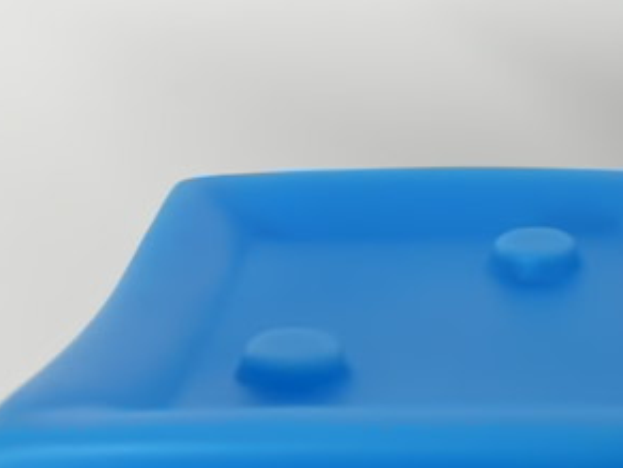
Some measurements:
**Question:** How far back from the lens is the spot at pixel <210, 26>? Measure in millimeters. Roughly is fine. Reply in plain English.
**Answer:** Somewhere near 213 mm.

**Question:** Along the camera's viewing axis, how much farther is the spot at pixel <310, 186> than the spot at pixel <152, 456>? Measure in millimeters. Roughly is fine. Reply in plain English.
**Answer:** About 35 mm.

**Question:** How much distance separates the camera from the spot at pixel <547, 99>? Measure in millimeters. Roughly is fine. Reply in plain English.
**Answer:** 209 mm or so.

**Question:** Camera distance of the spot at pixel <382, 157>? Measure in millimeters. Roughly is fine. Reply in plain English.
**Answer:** The camera is 217 mm from the spot at pixel <382, 157>.

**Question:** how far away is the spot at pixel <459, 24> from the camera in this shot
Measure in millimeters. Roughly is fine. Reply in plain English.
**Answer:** Depth: 207 mm.

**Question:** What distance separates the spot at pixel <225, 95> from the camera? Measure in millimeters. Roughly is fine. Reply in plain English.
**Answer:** Estimated at 217 mm.

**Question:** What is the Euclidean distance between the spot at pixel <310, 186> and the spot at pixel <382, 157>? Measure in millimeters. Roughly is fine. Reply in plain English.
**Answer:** Somewhere around 112 mm.

